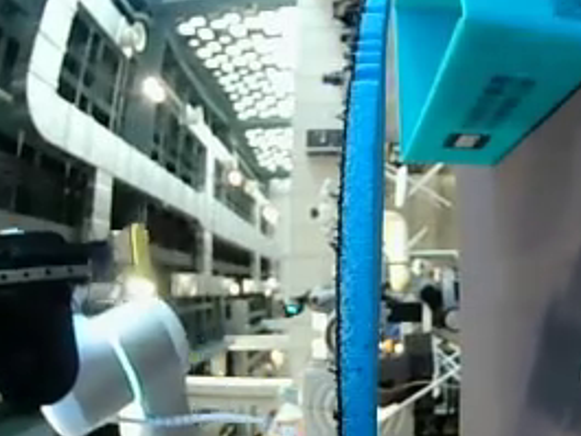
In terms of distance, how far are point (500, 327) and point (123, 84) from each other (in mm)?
7509

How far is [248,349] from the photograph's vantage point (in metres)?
7.577

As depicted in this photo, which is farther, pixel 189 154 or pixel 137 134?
pixel 189 154

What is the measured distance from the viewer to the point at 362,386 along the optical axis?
7.8 cm

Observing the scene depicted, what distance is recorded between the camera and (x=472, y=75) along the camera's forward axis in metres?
0.393

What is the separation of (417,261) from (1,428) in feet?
16.462

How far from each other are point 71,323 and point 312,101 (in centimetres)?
742.9

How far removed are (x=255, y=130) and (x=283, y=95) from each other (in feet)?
2.719

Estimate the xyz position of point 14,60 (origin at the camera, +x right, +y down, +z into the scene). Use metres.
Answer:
(-3.465, -2.027, 4.756)

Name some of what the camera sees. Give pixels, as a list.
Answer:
- insole (360,178)

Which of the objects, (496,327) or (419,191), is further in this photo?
(419,191)

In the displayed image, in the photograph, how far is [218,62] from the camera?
788.1cm

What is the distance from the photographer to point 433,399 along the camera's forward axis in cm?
274.1

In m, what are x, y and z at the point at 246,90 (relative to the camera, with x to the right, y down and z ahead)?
(-0.820, -2.268, 8.024)

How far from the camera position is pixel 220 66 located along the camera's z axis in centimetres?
791.7

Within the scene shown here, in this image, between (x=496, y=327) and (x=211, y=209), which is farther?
(x=211, y=209)

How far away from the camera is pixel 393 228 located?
288.8cm

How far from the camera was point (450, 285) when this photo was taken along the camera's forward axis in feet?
11.019
